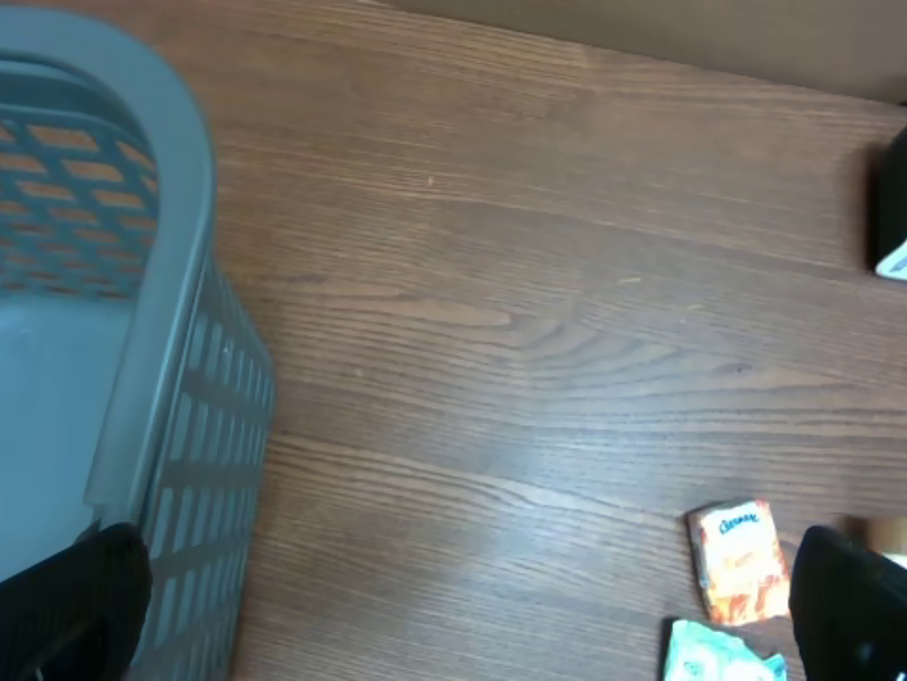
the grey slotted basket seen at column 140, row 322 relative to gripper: Left 9.1 cm, up 0.1 cm, forward 8.7 cm
